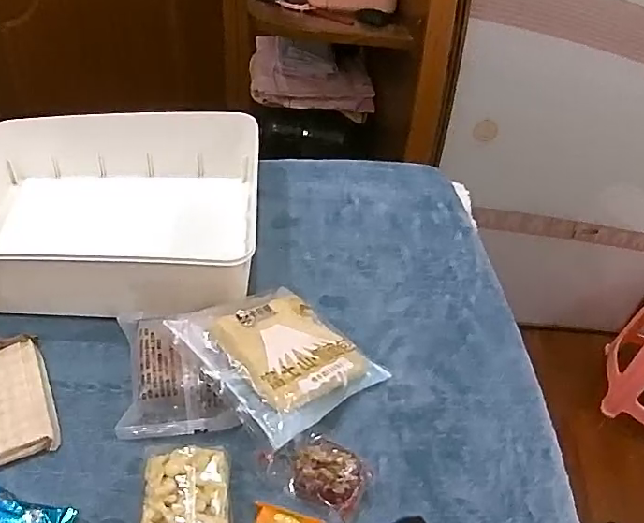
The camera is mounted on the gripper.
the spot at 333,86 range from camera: 131.0 cm.
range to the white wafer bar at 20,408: 40.3 cm.
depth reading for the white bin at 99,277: 45.1 cm.
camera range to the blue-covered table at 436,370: 50.2 cm.
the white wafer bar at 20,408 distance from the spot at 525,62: 99.5 cm.
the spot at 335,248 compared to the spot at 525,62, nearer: The spot at 335,248.
